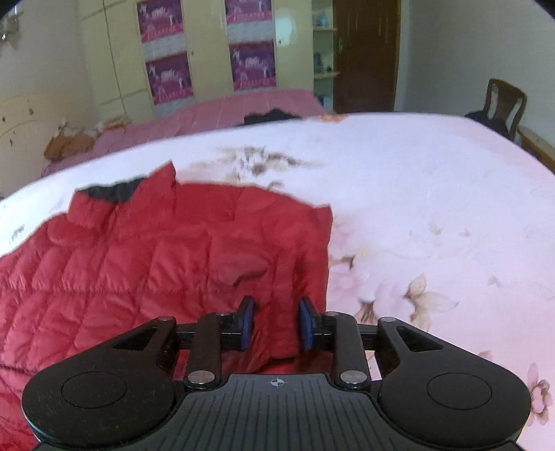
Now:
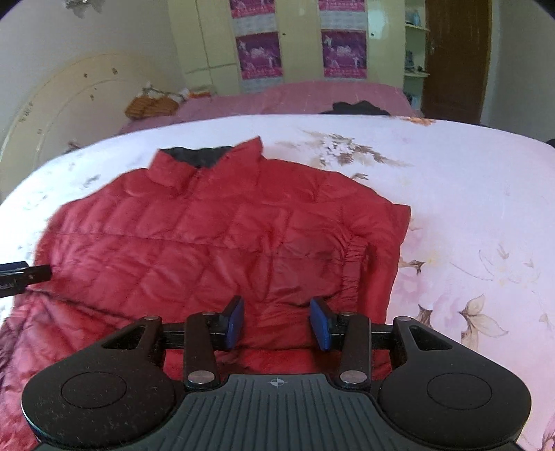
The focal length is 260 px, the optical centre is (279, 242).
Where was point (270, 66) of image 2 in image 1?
[181, 87]
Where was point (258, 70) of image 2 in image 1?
[169, 93]
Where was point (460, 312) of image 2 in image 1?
[404, 296]
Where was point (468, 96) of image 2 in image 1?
[380, 88]
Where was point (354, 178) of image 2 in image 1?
[270, 187]
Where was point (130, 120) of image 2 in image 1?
[49, 162]
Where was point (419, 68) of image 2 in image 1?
[328, 68]
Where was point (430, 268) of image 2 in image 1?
[363, 260]
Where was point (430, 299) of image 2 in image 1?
[369, 290]
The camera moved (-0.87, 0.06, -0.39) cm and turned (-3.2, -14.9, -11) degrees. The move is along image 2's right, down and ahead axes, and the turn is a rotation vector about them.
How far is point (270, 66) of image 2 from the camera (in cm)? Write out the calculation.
Match in image 1: (181, 87)
Lens distortion: too large to triangulate
Depth by eye: about 192.9 cm
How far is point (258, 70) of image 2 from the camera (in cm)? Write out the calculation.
Match in image 1: (169, 93)
Lens distortion: too large to triangulate
Depth by eye: about 197.0 cm
